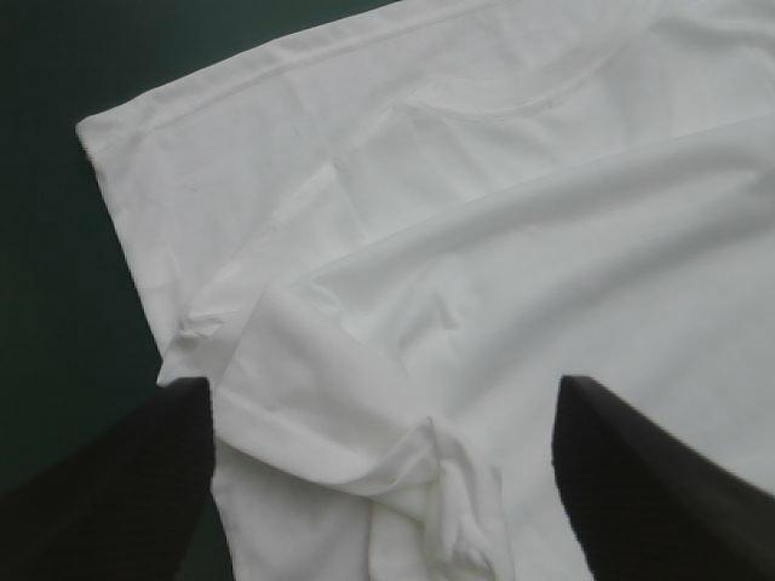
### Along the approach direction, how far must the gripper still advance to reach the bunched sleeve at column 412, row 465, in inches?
Approx. 5.5 inches.

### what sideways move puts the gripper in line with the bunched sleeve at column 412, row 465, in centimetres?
1.4 centimetres to the right.

